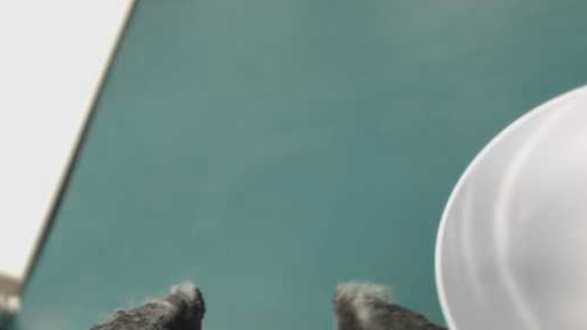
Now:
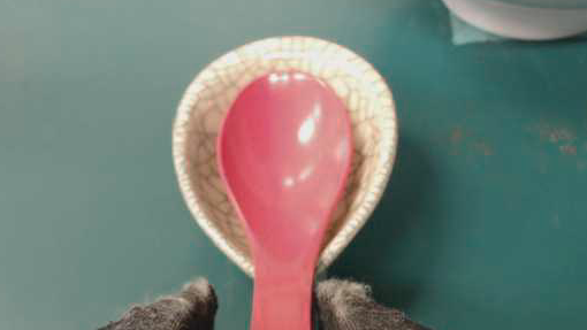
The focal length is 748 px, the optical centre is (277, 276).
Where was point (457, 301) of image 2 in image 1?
out of view
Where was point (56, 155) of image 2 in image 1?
out of view
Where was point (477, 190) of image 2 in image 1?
out of view
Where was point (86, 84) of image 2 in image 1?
out of view
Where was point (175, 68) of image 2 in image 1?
out of view
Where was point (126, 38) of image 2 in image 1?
out of view
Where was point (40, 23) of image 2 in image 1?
out of view
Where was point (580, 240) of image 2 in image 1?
out of view
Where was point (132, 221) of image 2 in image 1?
out of view
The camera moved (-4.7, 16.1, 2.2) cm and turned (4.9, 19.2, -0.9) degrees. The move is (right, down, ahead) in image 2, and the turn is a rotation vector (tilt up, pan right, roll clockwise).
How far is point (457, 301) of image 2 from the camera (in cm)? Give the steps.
Match in image 1: out of view, so can't triangulate
Estimated depth ≈ 20.2 cm
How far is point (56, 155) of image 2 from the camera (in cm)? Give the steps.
Match in image 1: out of view, so can't triangulate
Estimated depth ≈ 25.0 cm
